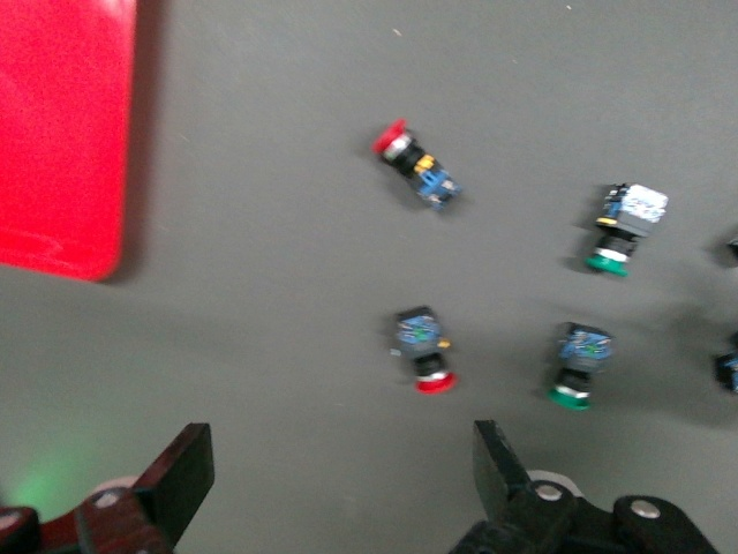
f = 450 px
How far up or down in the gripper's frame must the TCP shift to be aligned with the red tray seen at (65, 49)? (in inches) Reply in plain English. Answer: It's 9.6 inches up.
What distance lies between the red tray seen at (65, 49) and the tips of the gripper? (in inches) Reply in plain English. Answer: 16.8 inches, roughly.
